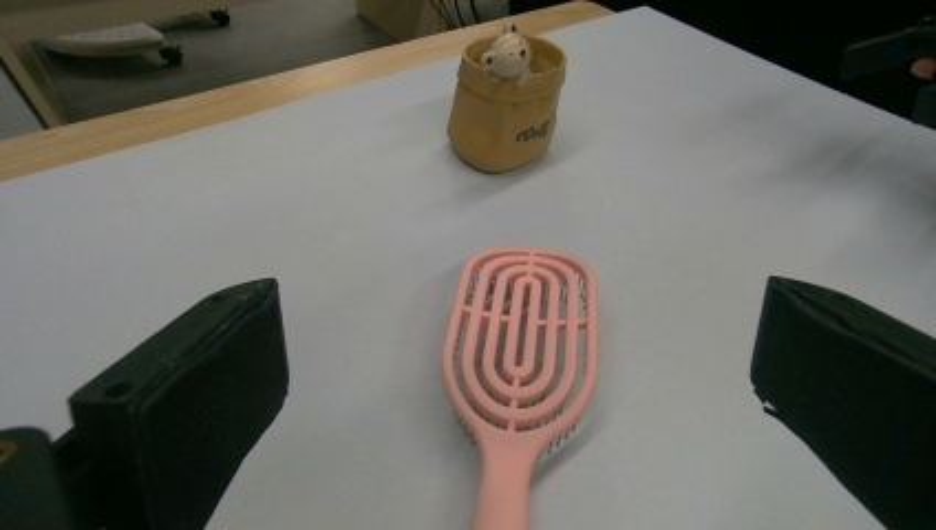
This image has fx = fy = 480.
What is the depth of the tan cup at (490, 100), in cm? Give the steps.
Actual size ≈ 7.3 cm
Edges: (456, 94), (554, 112)
Apparent size = √((554 − 456)² + (112 − 94)²) = 100 px
Distance = focal length × actual size ÷ apparent size = 480 × 7.3 ÷ 100 = 35.0 cm
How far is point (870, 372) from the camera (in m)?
0.067
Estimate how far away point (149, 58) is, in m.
1.704
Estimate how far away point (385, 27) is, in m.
1.972
